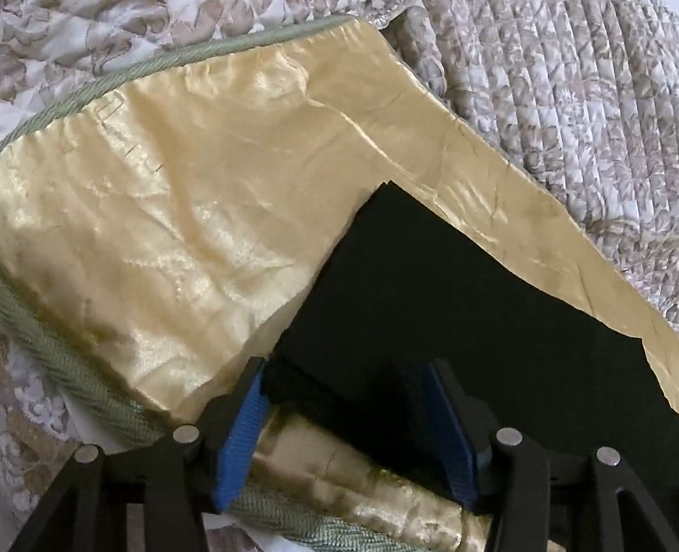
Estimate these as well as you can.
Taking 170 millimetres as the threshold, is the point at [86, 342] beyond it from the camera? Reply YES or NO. NO
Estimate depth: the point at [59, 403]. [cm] approximately 7.8 centimetres
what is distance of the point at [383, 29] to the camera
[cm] approximately 40.3 centimetres
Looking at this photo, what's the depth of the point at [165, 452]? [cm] approximately 6.8 centimetres
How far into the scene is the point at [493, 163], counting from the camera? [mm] approximately 398 millimetres
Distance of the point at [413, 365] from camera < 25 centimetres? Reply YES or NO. YES
